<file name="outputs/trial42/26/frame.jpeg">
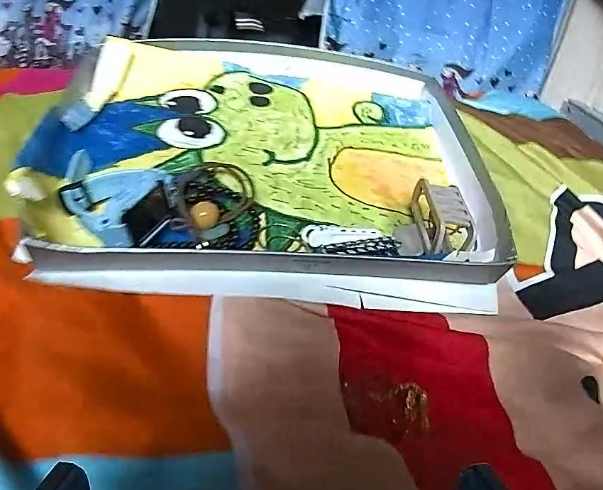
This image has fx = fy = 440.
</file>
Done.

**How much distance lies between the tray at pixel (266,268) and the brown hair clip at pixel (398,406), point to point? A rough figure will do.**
The distance is about 119 mm.

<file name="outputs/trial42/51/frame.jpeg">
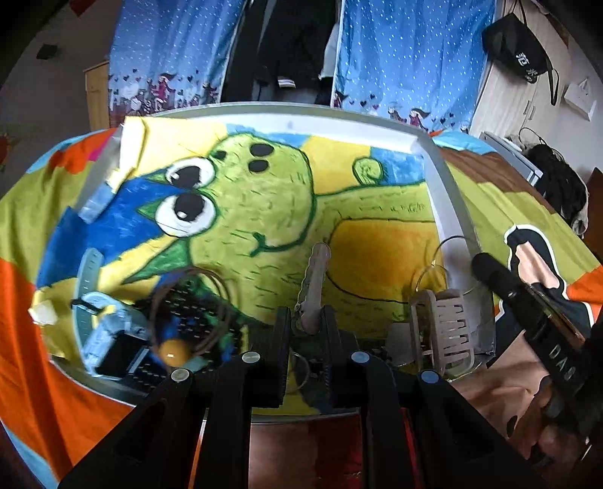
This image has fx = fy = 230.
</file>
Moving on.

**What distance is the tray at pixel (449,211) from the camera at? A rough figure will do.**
The tray at pixel (449,211) sits about 191 mm away.

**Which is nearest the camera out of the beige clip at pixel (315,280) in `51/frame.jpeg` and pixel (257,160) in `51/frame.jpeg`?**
The beige clip at pixel (315,280) in `51/frame.jpeg` sits closer.

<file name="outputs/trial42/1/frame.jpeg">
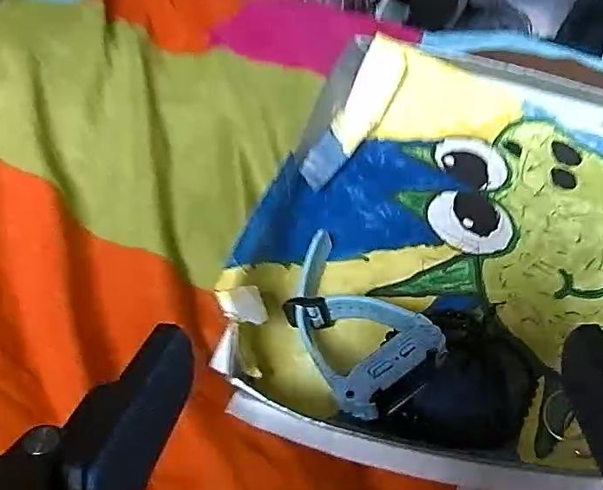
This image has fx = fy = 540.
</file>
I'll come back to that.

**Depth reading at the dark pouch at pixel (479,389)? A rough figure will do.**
I'd say 258 mm.

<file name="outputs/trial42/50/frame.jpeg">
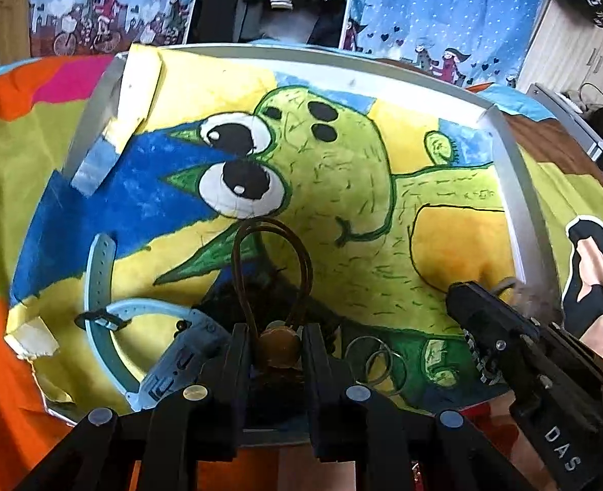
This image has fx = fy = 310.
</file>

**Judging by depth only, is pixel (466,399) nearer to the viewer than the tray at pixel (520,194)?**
Yes.

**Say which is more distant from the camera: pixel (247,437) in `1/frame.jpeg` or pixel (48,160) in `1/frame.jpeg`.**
That would be pixel (48,160) in `1/frame.jpeg`.

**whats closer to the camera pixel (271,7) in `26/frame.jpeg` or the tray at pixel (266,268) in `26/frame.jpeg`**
Closer: the tray at pixel (266,268) in `26/frame.jpeg`

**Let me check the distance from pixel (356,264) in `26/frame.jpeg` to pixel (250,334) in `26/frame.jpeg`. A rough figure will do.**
Estimated: 82 mm.

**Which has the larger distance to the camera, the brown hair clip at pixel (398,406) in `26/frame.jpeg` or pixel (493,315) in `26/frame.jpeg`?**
pixel (493,315) in `26/frame.jpeg`

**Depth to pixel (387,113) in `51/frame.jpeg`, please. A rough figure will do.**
Close to 764 mm.

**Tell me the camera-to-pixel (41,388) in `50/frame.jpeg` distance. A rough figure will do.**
Estimated at 95 mm.

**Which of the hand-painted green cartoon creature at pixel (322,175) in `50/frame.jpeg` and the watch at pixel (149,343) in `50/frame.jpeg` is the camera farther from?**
It would be the hand-painted green cartoon creature.

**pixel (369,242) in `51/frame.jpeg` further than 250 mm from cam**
No.

